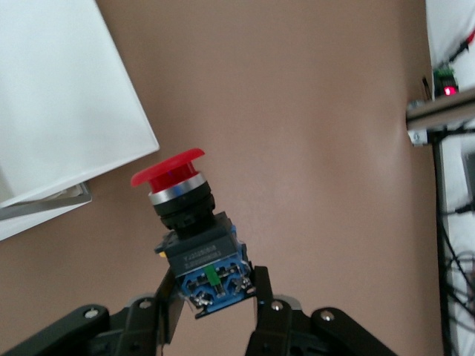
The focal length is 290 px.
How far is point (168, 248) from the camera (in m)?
0.136
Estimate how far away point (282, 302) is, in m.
0.118
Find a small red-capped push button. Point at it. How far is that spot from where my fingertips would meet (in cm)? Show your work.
Where the fingertips would meet: at (220, 283), depth ≈ 16.4 cm
Small red-capped push button: at (175, 170), depth ≈ 13.7 cm
Forward = object depth - fingertip depth = 13.7 - 16.4 = -2.7 cm
Right of the fingertips ≈ -2.0 cm
Down from the fingertips ≈ -6.4 cm
Straight-line distance = √(forward² + right² + down²) = √((-2.7)² + (-2.0)² + (-6.4)²) = 7.2 cm
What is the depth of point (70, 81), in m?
0.334
